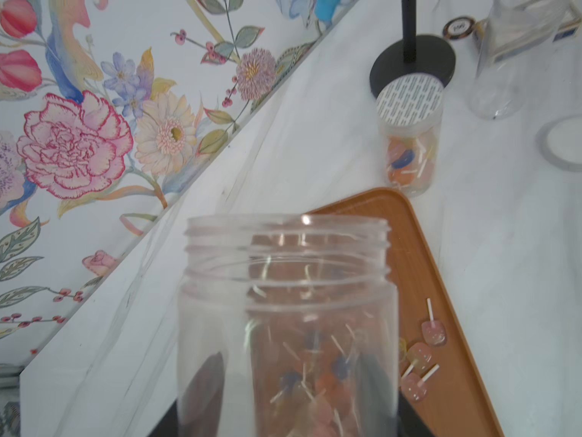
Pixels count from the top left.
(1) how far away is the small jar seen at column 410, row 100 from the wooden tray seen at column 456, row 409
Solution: 25.6 cm
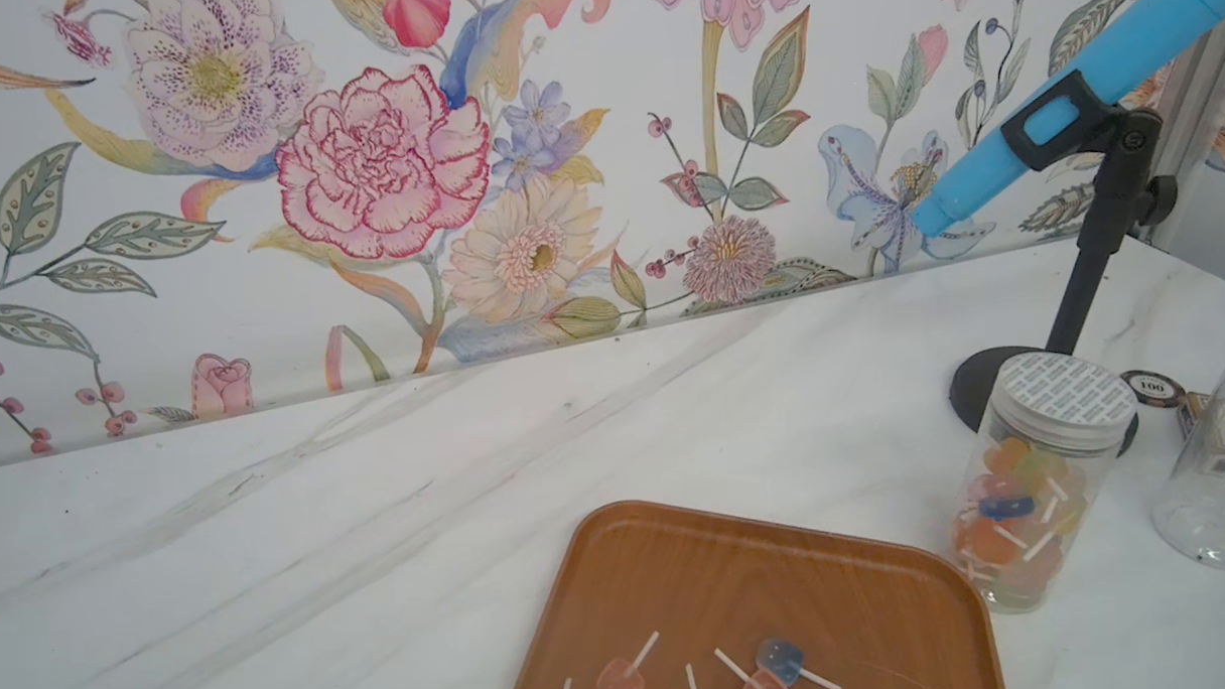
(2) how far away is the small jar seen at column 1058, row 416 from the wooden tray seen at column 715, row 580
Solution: 18.2 cm
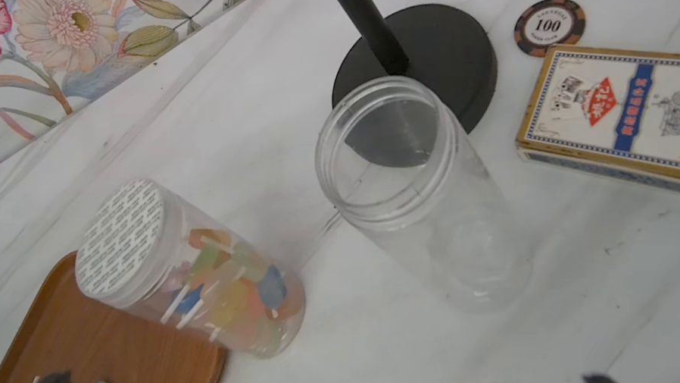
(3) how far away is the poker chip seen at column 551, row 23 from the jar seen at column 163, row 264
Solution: 24.9 cm
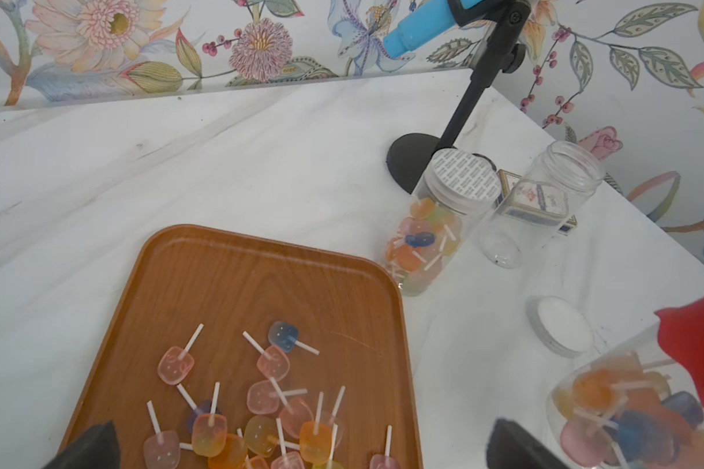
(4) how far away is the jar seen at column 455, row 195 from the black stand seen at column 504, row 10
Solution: 20.5 cm
